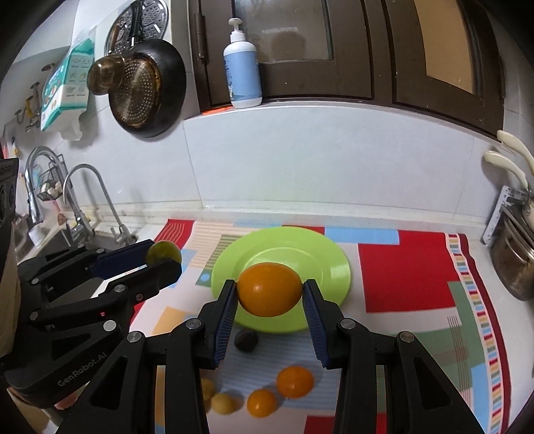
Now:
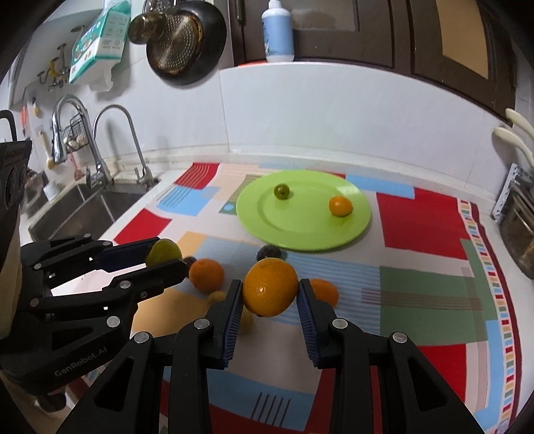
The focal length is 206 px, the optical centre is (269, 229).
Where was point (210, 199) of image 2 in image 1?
[187, 266]
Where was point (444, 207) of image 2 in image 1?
[431, 247]
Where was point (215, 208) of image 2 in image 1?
[192, 277]
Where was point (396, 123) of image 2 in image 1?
[378, 165]
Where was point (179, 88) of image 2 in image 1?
[145, 141]
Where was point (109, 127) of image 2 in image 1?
[86, 177]
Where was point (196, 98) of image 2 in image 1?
[163, 151]
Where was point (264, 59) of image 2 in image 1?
[230, 104]
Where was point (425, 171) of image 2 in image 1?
[409, 210]
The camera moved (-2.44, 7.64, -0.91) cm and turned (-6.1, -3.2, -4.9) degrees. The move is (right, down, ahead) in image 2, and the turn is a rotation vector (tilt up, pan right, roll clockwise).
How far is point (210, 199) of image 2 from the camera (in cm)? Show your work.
In image 1: (187, 266)
Lens distortion: too large to triangulate
Depth by eye ≈ 38.8 cm
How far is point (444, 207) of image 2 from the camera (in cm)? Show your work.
In image 1: (431, 247)
Lens distortion: too large to triangulate
Depth by eye ≈ 31.7 cm
